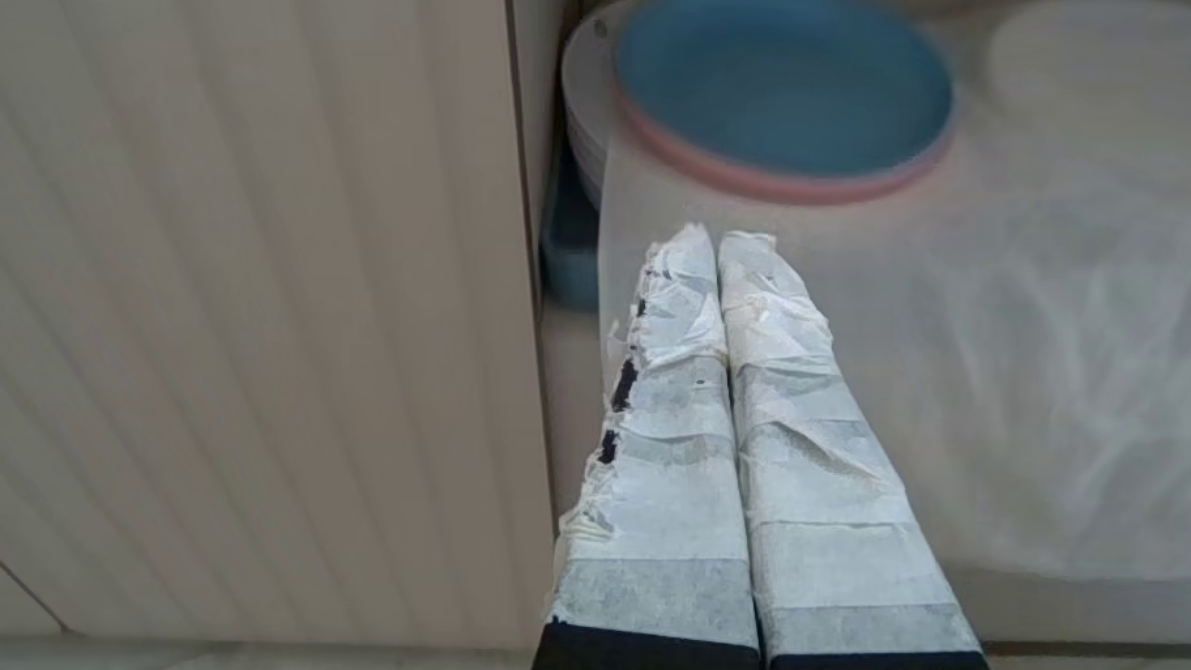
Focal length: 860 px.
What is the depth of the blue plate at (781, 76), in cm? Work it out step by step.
Real size ~ 18.9 cm
Opposite edges: (625, 29), (946, 127)
Apparent size = sqrt((946 - 625)**2 + (127 - 29)**2) = 336 px
Depth = focal length * real size / apparent size = 860 * 18.9 / 336 = 48.4 cm
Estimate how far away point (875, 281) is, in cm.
43.0
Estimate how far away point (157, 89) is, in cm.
32.3
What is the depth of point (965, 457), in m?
0.490
